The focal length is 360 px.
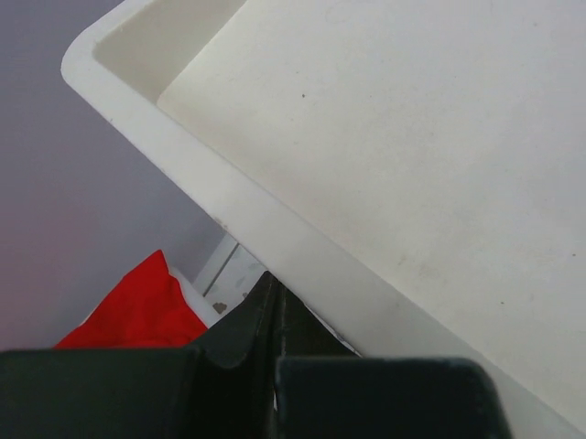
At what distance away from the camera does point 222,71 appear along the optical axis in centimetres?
18.3

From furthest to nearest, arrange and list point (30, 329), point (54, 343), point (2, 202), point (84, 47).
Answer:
point (54, 343)
point (30, 329)
point (2, 202)
point (84, 47)

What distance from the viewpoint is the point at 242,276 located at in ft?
1.288

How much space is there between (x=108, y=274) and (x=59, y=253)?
52 millimetres

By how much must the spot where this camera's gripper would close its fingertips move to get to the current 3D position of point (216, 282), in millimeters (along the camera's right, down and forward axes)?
(-84, 43, 253)

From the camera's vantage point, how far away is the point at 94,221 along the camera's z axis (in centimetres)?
29.2

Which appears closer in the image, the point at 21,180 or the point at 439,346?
the point at 439,346

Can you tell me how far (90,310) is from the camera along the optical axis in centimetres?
32.5

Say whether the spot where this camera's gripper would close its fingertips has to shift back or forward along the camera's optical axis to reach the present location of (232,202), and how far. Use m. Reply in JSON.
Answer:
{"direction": "back", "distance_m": 0.028}

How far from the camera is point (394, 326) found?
0.321ft

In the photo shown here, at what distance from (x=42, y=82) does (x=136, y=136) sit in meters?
0.141

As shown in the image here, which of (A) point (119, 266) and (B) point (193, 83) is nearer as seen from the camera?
(B) point (193, 83)

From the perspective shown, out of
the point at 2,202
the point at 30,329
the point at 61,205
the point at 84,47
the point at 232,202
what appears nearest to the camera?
the point at 232,202

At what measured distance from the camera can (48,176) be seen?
0.249m

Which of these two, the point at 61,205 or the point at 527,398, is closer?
the point at 527,398

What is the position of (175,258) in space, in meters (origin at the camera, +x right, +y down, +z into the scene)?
(-0.132, 0.038, 0.380)

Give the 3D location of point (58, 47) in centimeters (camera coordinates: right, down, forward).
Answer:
(-15.0, -10.9, 22.0)

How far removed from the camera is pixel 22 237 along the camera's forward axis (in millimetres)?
253

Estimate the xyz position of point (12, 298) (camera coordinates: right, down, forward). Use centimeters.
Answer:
(-21.8, 5.8, 26.8)

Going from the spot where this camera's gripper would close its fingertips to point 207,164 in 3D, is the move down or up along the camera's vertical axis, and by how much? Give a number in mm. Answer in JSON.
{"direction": "up", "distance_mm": 45}

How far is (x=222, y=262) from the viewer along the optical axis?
40.8cm

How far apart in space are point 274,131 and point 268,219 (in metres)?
0.064

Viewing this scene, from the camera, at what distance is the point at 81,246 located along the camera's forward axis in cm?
29.2

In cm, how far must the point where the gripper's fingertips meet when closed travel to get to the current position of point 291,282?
4.2

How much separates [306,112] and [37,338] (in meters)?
0.303

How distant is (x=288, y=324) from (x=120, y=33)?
152 mm

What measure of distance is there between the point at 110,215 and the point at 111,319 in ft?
0.287
